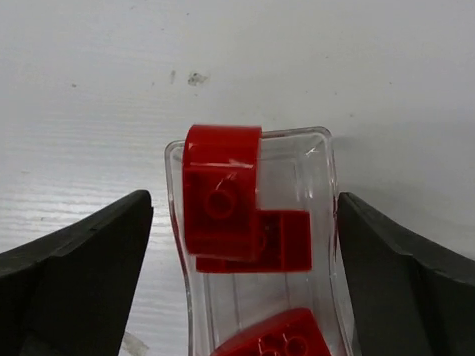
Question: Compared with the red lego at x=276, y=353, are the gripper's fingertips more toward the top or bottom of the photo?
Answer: Top

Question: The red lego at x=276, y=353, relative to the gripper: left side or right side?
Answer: Right

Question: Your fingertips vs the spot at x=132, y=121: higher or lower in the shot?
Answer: Lower

